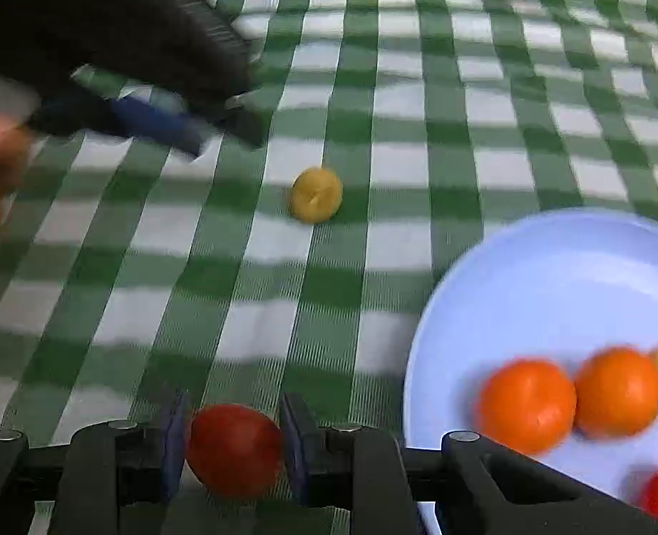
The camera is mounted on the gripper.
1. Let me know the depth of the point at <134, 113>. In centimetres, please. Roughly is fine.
About 21 cm from the camera.
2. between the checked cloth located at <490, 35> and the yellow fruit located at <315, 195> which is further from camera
That's the checked cloth.
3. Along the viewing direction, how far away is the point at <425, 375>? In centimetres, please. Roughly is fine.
Around 20 cm.
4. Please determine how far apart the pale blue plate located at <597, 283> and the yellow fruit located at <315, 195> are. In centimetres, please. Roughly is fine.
I'd say 15 cm.
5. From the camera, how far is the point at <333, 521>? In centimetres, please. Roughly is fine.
It's about 18 cm away.
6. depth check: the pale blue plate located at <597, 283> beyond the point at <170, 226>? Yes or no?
No
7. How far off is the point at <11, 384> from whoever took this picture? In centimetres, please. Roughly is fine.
Roughly 21 cm from the viewpoint.
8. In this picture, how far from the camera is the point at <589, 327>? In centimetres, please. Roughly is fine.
Around 23 cm.
